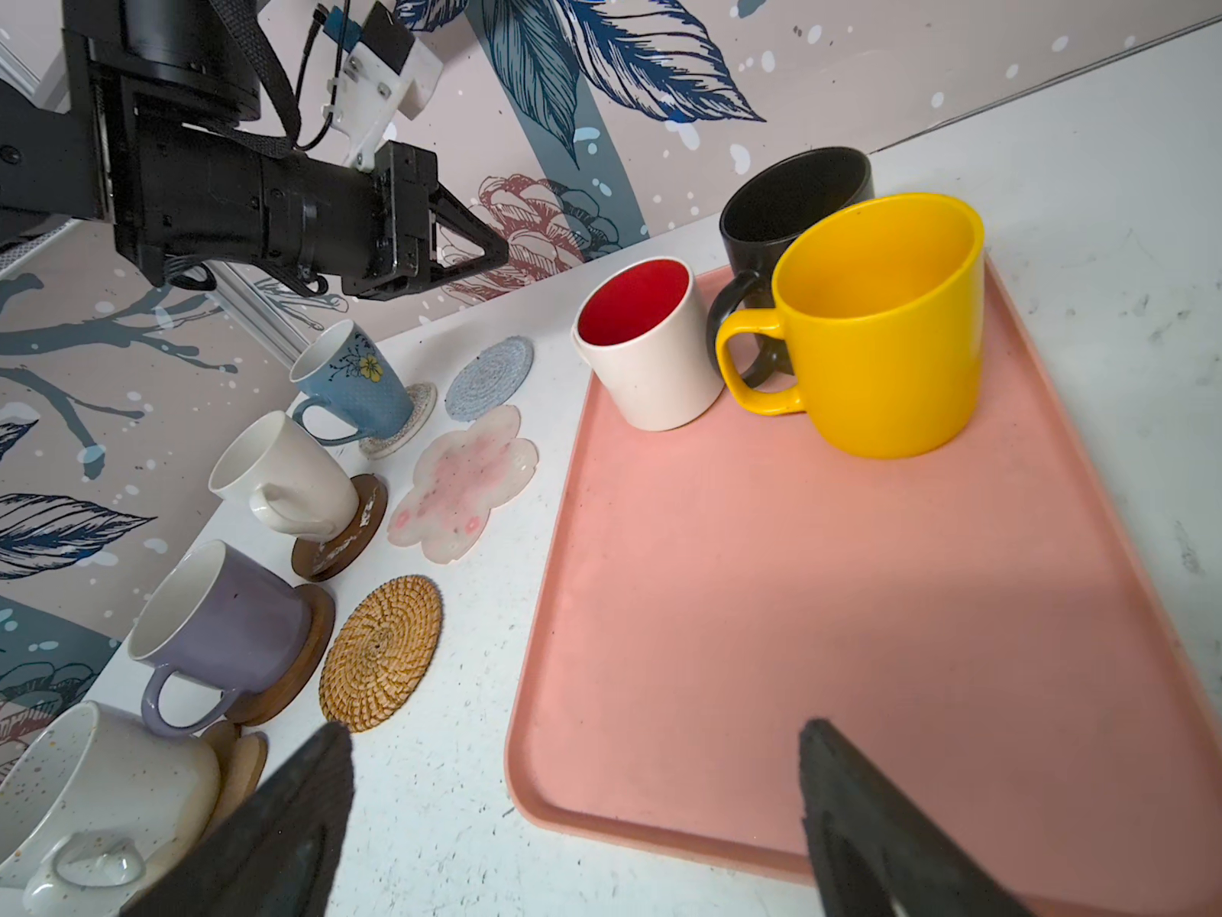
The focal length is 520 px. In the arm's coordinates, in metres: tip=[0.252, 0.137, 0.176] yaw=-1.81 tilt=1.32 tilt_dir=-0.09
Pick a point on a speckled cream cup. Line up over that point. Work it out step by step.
Speckled cream cup: pixel (82, 793)
Going straight down, the gripper lands at: (775, 885)
Error right in the image ≈ -0.359 m
Error up in the image ≈ 0.054 m
Image right, in the arm's axes = (cos(yaw), sin(yaw)) = (cos(-1.81), sin(-1.81)) = (-0.237, -0.972)
Image up, in the arm's axes = (-sin(yaw), cos(yaw)) = (0.972, -0.237)
Move = error right × image right + error up × image up = -0.359 × (-0.237, -0.972) + 0.054 × (0.972, -0.237) = (0.138, 0.336) m
Target = tip + move = (0.252, 0.137) + (0.138, 0.336) = (0.390, 0.473) m
Distance to move = √(0.138² + 0.336²) = 0.363 m
Already lined up (within 0.02 m)? 0.363 ≥ 0.02, so no
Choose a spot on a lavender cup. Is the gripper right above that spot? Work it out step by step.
Lavender cup: pixel (218, 620)
Going straight down, the gripper lands at: (775, 885)
Error right in the image ≈ -0.323 m
Error up in the image ≈ 0.151 m
Image right, in the arm's axes = (cos(yaw), sin(yaw)) = (cos(-1.81), sin(-1.81)) = (-0.237, -0.972)
Image up, in the arm's axes = (-sin(yaw), cos(yaw)) = (0.972, -0.237)
Move = error right × image right + error up × image up = -0.323 × (-0.237, -0.972) + 0.151 × (0.972, -0.237) = (0.223, 0.278) m
Target = tip + move = (0.252, 0.137) + (0.223, 0.278) = (0.475, 0.415) m
Distance to move = √(0.223² + 0.278²) = 0.356 m
Lined up (within 0.02 m)? 0.356 ≥ 0.02, so no
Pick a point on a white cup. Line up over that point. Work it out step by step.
White cup: pixel (281, 476)
Going straight down, the gripper lands at: (775, 885)
Error right in the image ≈ -0.306 m
Error up in the image ≈ 0.260 m
Image right, in the arm's axes = (cos(yaw), sin(yaw)) = (cos(-1.81), sin(-1.81)) = (-0.237, -0.972)
Image up, in the arm's axes = (-sin(yaw), cos(yaw)) = (0.972, -0.237)
Move = error right × image right + error up × image up = -0.306 × (-0.237, -0.972) + 0.260 × (0.972, -0.237) = (0.325, 0.236) m
Target = tip + move = (0.252, 0.137) + (0.325, 0.236) = (0.577, 0.373) m
Distance to move = √(0.325² + 0.236²) = 0.402 m
Already lined up (within 0.02 m)? 0.402 ≥ 0.02, so no
